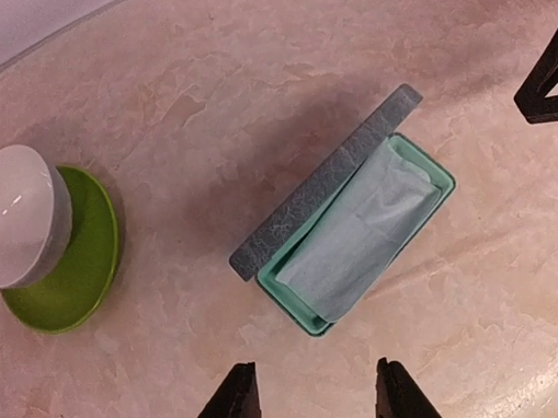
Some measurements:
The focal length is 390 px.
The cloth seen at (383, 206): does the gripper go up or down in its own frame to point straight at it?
To aim directly at the cloth seen at (383, 206), the end effector must shift, in its own frame, down.
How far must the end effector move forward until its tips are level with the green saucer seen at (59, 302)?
Close to 14.3 cm.
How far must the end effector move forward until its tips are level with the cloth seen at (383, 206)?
Close to 19.5 cm.
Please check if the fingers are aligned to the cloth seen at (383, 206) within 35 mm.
no
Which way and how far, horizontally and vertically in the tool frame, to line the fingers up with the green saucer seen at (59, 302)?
It's 21.9 cm left and 12.4 cm down in the gripper's frame.
